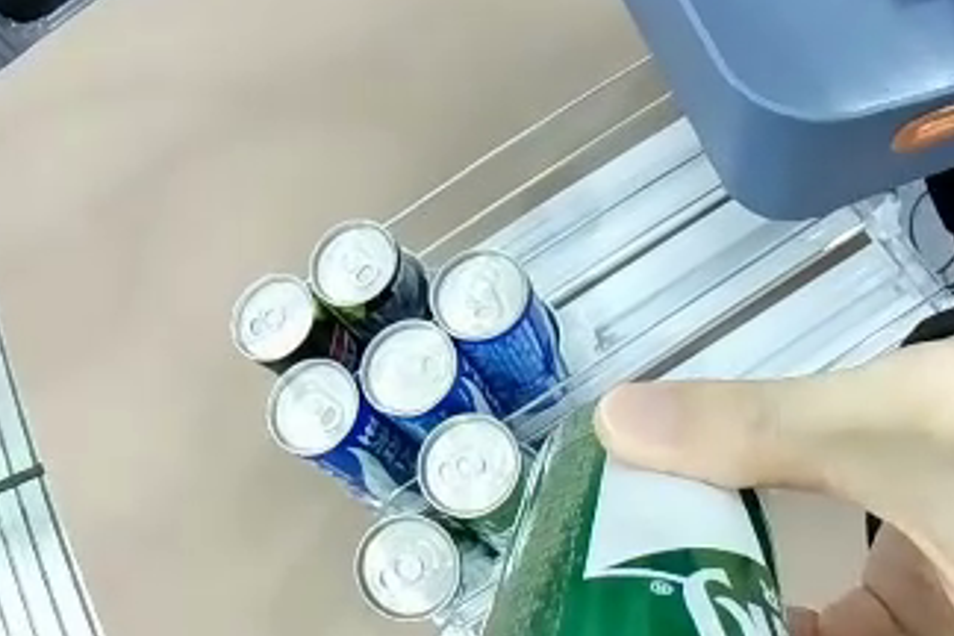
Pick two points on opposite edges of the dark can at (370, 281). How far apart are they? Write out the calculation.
True size ~ 5.1 cm
Opposite edges: (336, 315), (403, 249)
Size in the image = sqrt((403 - 336)**2 + (315 - 249)**2) = 94 px
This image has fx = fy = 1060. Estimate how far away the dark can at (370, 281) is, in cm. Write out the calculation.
Depth = focal length * true size / size in the image = 1060 * 5.1 / 94 = 57.5 cm
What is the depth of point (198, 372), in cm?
70.9
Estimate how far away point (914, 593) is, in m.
0.241
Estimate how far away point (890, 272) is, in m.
0.642
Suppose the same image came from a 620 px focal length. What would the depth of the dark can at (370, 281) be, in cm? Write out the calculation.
Depth = focal length * true size / size in the image = 620 * 5.1 / 94 = 33.6 cm
